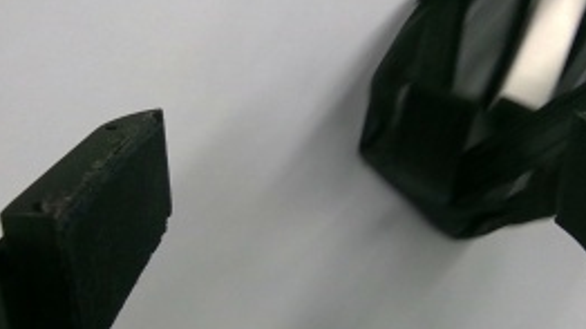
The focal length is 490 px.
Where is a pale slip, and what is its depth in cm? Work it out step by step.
Pixel: (546, 25)
Opposite edges: (528, 16), (574, 34)
Size in pixels = √((574 - 528)² + (34 - 16)²) = 49 px
Physical size ≈ 2.1 cm
Depth = focal length · physical size / size in pixels = 490 · 2.1 / 49 = 21.0 cm
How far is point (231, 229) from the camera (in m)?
0.190
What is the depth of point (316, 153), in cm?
20.5
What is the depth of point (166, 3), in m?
0.238
